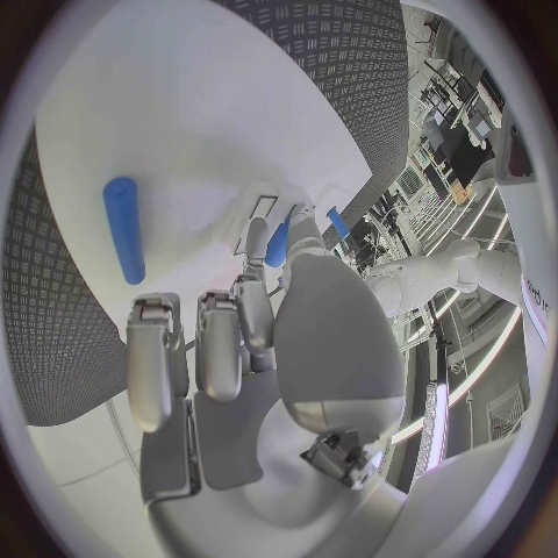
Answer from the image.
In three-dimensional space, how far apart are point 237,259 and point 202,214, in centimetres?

They're about 8.4 cm apart.

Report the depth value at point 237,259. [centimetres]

About 17.7 cm from the camera.

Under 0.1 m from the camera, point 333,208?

No

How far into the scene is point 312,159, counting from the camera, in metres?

0.119 m, roughly.

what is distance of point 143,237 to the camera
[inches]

Looks like 2.9 in.

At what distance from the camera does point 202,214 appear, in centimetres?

I'd say 9.5 cm.

